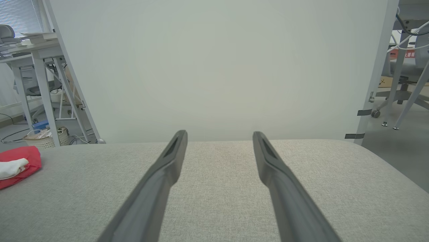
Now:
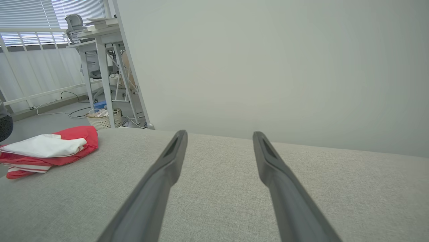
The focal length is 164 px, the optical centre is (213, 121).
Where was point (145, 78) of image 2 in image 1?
[92, 93]
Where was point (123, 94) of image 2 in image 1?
[69, 111]
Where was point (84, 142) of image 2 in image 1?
[26, 162]
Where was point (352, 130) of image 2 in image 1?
[278, 124]
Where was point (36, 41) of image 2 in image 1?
out of view
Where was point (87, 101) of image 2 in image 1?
[24, 122]
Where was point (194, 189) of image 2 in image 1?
hidden
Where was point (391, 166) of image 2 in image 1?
[297, 146]
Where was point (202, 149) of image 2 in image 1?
[151, 153]
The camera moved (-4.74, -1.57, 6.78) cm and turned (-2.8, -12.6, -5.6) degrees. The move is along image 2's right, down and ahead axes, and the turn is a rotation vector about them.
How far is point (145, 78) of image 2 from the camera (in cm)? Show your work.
Same point in image 1: (92, 93)
Lens distortion: small
With the camera's turn undone = (92, 93) rotated by (2.8, 12.6, 5.6) degrees = (143, 80)
Parallax in x = 143 - 145 = -2 px, too small to triangulate
Depth: about 79.9 cm
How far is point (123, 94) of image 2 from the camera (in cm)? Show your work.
Same point in image 1: (69, 111)
Lens distortion: too large to triangulate
Depth: about 264.4 cm
